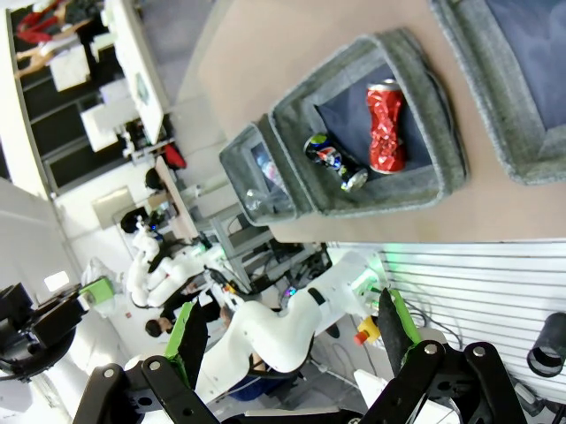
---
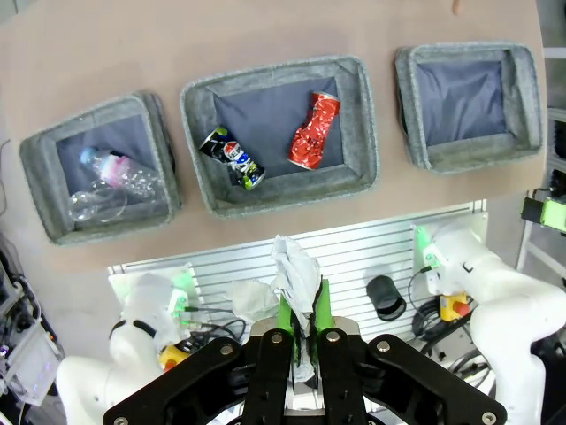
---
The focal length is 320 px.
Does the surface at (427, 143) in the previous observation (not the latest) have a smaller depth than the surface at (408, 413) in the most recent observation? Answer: no
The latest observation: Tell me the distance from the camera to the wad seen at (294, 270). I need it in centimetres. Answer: 13.3 cm
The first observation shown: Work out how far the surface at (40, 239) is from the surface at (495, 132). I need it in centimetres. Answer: 469.3 cm
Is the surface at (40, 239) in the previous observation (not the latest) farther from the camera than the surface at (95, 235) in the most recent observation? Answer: yes
